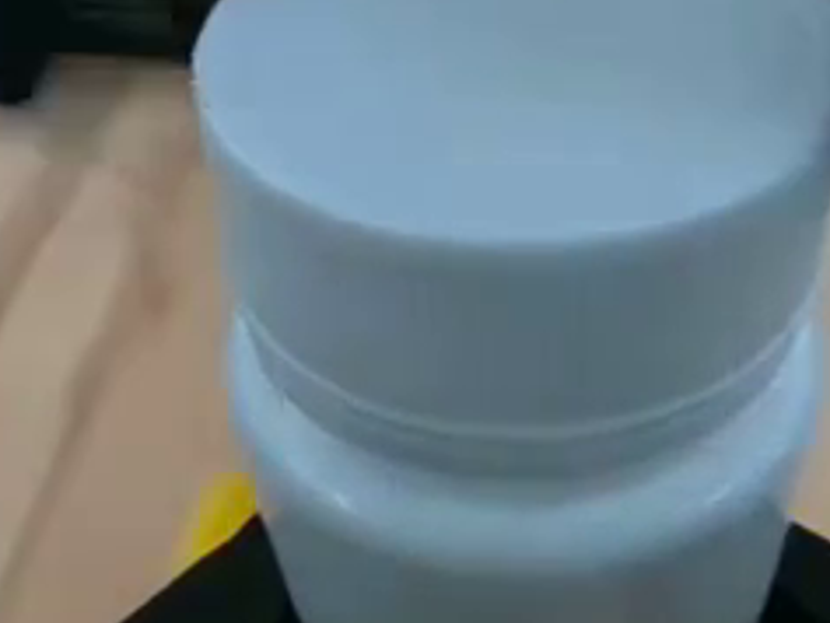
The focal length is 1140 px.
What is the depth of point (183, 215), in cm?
44.4
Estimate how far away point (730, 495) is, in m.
0.07
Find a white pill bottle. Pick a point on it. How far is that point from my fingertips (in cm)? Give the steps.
Where the fingertips would meet: at (512, 548), depth ≈ 10.9 cm
White pill bottle: at (523, 82), depth ≈ 6.0 cm
Ahead = object depth − fingertip depth = 6.0 − 10.9 = -4.9 cm
Right of the fingertips ≈ -0.4 cm
Down from the fingertips ≈ -3.3 cm
Total distance = √(ahead² + right² + down²) = √((-4.9)² + (-0.4)² + (-3.3)²) = 5.9 cm
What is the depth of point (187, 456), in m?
0.36
